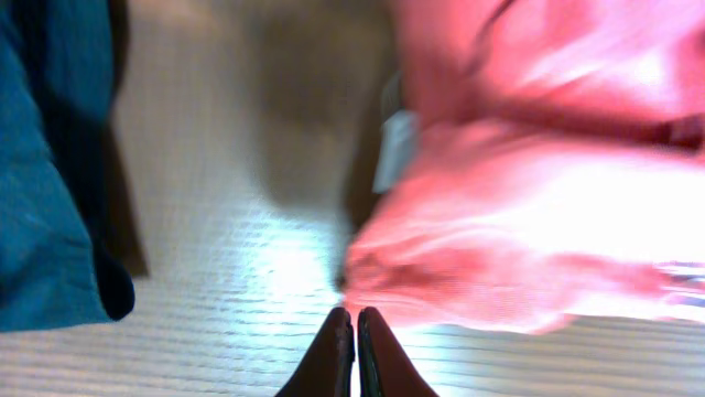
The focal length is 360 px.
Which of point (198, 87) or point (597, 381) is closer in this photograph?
point (198, 87)

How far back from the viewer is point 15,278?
0.13 m

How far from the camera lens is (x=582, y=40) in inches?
5.40

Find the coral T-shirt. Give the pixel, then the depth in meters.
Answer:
(529, 222), 0.144 meters

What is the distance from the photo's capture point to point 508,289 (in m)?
0.15

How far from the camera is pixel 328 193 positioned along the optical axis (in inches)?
6.14

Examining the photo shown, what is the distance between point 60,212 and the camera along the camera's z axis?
12.1 cm

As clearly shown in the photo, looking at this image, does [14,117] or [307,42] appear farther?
[307,42]

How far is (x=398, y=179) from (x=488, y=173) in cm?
3.4

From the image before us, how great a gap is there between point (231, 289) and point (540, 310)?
0.456 ft

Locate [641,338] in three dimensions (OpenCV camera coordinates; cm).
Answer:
(14.5, 7.0, 17.9)

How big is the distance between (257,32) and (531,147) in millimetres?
115

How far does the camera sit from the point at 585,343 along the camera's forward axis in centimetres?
17.6

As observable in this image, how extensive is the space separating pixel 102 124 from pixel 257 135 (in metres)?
0.06

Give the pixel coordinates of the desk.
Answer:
(255, 259)

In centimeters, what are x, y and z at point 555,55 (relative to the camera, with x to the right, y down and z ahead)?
(7.8, -5.6, 13.8)

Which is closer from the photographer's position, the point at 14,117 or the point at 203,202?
the point at 14,117

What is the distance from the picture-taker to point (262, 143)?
14.9 centimetres

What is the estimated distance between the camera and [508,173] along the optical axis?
0.14 metres
